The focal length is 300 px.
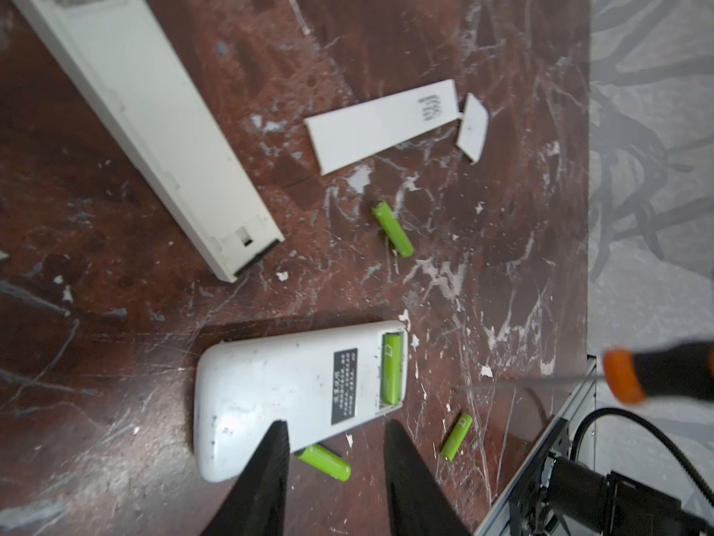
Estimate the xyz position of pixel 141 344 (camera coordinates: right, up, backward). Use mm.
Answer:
(-88, -29, -116)

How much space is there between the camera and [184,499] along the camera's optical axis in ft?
0.427

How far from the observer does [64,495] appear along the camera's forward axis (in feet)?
0.333

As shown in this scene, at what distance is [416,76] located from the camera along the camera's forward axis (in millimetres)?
225

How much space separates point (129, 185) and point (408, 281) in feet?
0.584

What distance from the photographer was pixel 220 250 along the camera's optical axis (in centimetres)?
11.3

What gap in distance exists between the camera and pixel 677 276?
0.549 metres

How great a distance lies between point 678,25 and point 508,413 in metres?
0.620

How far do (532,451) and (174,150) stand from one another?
20.36 inches

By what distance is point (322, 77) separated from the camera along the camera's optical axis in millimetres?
169

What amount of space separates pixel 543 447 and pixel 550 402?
0.202 ft

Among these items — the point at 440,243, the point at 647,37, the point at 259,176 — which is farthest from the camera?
the point at 647,37

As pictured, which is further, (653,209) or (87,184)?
(653,209)

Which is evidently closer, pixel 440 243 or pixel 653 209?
pixel 440 243

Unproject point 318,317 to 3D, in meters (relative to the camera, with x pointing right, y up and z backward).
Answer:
(-0.023, -0.027, -0.176)

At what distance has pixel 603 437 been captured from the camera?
66.4cm

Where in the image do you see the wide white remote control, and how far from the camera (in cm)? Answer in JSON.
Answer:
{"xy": [281, 394], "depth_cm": 14.2}

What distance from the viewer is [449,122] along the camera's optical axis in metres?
0.256
